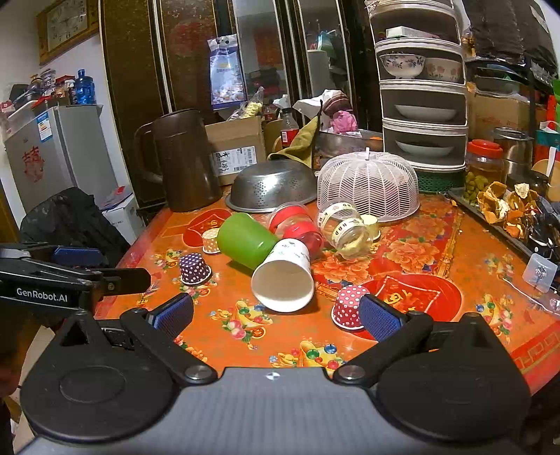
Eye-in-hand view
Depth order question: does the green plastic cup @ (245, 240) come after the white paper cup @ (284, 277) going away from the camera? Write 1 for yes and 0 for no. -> 1
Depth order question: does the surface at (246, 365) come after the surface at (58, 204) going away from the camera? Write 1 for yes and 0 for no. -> 0
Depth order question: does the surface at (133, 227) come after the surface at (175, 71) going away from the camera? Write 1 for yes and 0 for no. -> 1
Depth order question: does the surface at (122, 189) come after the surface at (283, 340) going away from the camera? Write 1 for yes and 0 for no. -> 1
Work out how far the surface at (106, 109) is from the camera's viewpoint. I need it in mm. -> Approximately 1456 millimetres
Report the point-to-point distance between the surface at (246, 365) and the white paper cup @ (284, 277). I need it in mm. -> Approximately 108 millimetres
